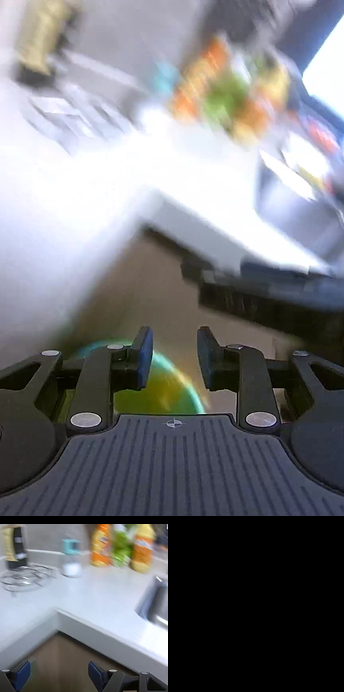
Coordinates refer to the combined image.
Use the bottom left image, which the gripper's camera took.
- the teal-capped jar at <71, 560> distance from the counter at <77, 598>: 6 in
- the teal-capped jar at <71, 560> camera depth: 17 in
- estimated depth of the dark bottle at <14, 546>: 18 in
